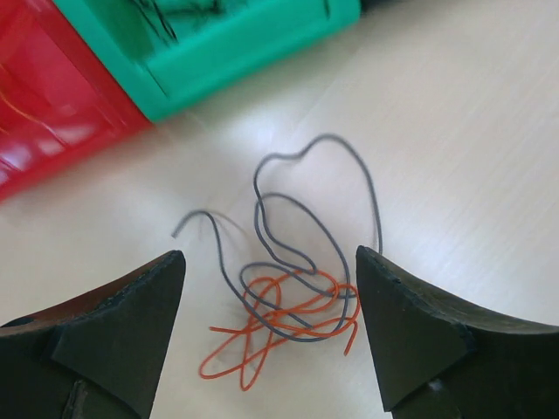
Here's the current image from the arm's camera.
1. For a robot that picked up the green bin at pixel (166, 72), which way would it carry it to reach the red bin at pixel (65, 109), left or right in the frame?
Left
2. Would a 5 centimetres forward shift leave the gripper's fingertips short of the red bin at pixel (65, 109)? Write 1 for yes and 0 for no.
1
3. After the gripper moves 5 centimetres in its pointing direction, are the fingertips beyond the point level with the green bin at pixel (166, 72)? Write 1 for yes and 0 for no.
0
